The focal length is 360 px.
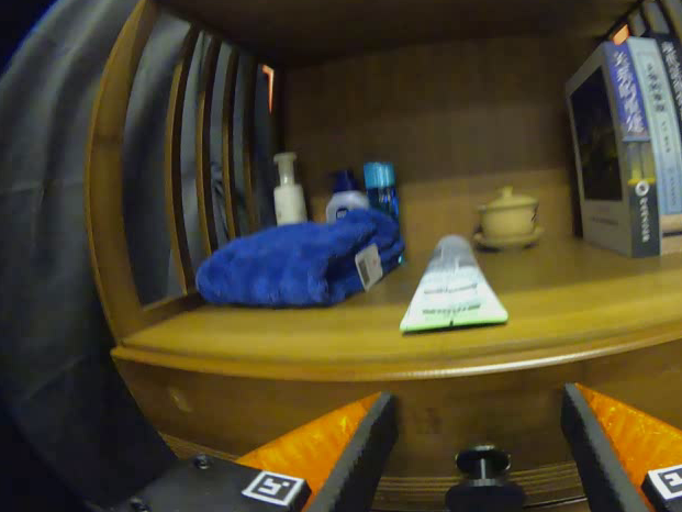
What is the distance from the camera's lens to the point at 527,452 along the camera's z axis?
0.131m

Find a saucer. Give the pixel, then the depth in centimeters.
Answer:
[509,243], 39.1 centimeters

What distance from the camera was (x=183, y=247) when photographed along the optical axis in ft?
1.162

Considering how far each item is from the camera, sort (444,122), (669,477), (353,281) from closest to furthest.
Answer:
1. (669,477)
2. (353,281)
3. (444,122)

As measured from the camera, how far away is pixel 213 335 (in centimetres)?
25.0

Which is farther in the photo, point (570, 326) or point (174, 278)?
point (174, 278)

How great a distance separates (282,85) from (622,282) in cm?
58.8

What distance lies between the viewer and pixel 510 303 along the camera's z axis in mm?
206

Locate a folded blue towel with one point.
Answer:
(301, 262)

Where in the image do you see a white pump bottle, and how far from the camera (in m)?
(289,190), 0.518 m

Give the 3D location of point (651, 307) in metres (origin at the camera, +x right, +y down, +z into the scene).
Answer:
(0.162, 0.034, 0.138)

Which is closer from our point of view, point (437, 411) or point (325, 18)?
point (437, 411)

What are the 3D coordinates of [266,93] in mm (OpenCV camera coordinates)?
(-145, -289, 526)

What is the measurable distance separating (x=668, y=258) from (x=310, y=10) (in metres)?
0.515

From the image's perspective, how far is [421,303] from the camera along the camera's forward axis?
217mm

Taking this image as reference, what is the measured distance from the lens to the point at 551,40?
15.39 inches

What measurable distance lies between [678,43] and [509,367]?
0.413 m

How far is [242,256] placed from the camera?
340mm

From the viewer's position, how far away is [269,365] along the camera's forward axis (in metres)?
0.180

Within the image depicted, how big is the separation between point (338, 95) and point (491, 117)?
24.2 cm
